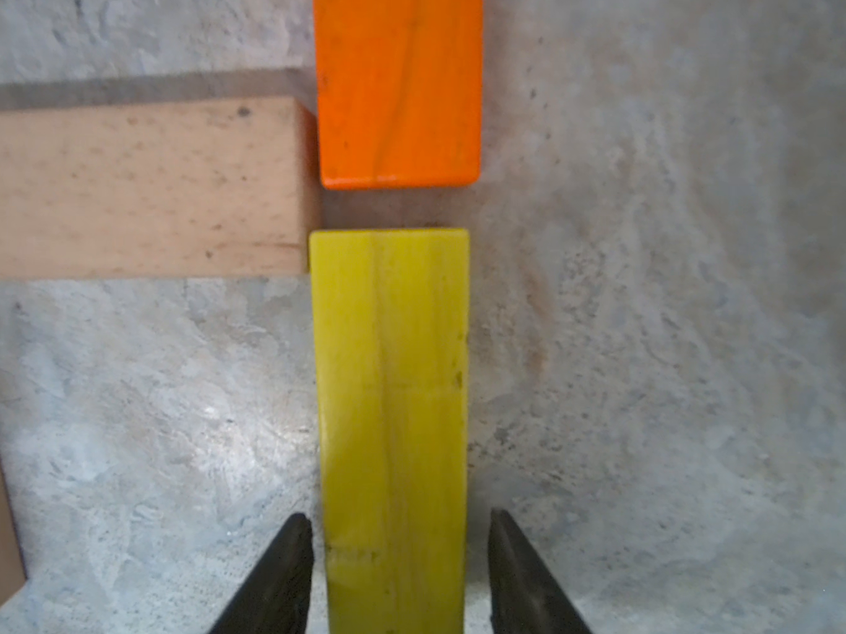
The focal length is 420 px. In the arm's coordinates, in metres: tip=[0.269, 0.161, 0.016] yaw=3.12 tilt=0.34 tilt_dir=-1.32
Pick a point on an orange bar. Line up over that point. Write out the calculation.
Orange bar: at (397, 40)
Spot straight below the gripper: (396, 530)
Error right in the image ≈ 0.001 m
Error up in the image ≈ 0.093 m
Image right, in the arm's axes = (cos(yaw), sin(yaw)) = (cos(3.12), sin(3.12)) = (-1.000, 0.022)
Image up, in the arm's axes = (-sin(yaw), cos(yaw)) = (-0.022, -1.000)
Move = error right * image right + error up * image up = 0.001 * (-1.000, 0.022) + 0.093 * (-0.022, -1.000) = (-0.003, -0.093) m
Goal = tip + move = (0.269, 0.161) + (-0.003, -0.093) = (0.266, 0.068) m
Length of the move = sqrt((-0.003)^2 + (-0.093)^2) = 0.093 m
Lined up to begin with (within 0.02 m)? 0.093 >= 0.02, so no
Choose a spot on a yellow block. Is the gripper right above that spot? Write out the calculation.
Yellow block: at (393, 413)
Spot straight below the gripper: (396, 530)
Error right in the image ≈ 0.001 m
Error up in the image ≈ 0.030 m
Image right, in the arm's axes = (cos(yaw), sin(yaw)) = (cos(3.12), sin(3.12)) = (-1.000, 0.022)
Image up, in the arm's axes = (-sin(yaw), cos(yaw)) = (-0.022, -1.000)
Move = error right * image right + error up * image up = 0.001 * (-1.000, 0.022) + 0.030 * (-0.022, -1.000) = (-0.002, -0.030) m
Goal = tip + move = (0.269, 0.161) + (-0.002, -0.030) = (0.267, 0.131) m
Length of the move = sqrt((-0.002)^2 + (-0.030)^2) = 0.030 m
Lined up (within 0.02 m)? 0.030 >= 0.02, so no
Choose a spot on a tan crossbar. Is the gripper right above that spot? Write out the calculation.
Tan crossbar: at (87, 188)
Spot straight below the gripper: (396, 530)
Error right in the image ≈ -0.058 m
Error up in the image ≈ 0.070 m
Image right, in the arm's axes = (cos(yaw), sin(yaw)) = (cos(3.12), sin(3.12)) = (-1.000, 0.022)
Image up, in the arm's axes = (-sin(yaw), cos(yaw)) = (-0.022, -1.000)
Move = error right * image right + error up * image up = -0.058 * (-1.000, 0.022) + 0.070 * (-0.022, -1.000) = (0.056, -0.071) m
Goal = tip + move = (0.269, 0.161) + (0.056, -0.071) = (0.325, 0.090) m
Length of the move = sqrt(0.056^2 + (-0.071)^2) = 0.090 m
Lined up (within 0.02 m)? 0.090 >= 0.02, so no
